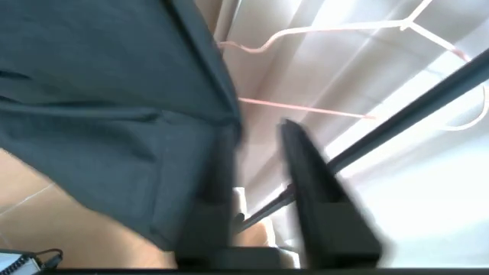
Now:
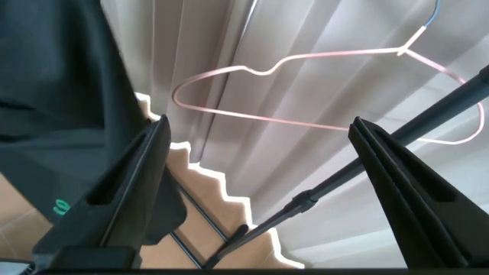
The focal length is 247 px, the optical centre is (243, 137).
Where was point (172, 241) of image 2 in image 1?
hidden
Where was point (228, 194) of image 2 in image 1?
hidden
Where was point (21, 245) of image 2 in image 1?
[16, 234]
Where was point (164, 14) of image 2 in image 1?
out of view
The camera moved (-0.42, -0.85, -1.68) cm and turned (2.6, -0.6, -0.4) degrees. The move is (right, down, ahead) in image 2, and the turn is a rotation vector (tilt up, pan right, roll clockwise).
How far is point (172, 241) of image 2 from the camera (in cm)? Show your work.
In image 1: hidden, so can't triangulate
Estimated depth ≈ 108.9 cm
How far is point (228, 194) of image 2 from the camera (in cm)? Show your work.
In image 1: hidden, so can't triangulate
Estimated depth ≈ 127.6 cm
